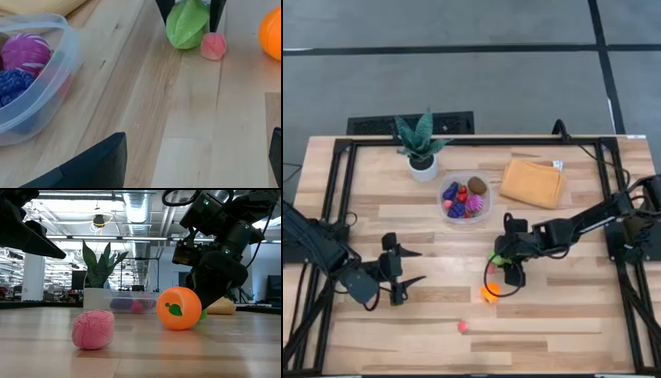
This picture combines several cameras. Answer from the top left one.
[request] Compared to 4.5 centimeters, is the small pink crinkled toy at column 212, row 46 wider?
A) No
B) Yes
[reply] A) No
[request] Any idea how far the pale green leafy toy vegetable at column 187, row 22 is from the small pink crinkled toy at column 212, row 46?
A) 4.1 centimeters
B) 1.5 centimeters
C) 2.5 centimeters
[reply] A) 4.1 centimeters
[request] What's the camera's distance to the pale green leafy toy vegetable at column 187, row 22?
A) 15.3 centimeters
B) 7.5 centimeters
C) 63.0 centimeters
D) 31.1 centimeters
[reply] D) 31.1 centimeters
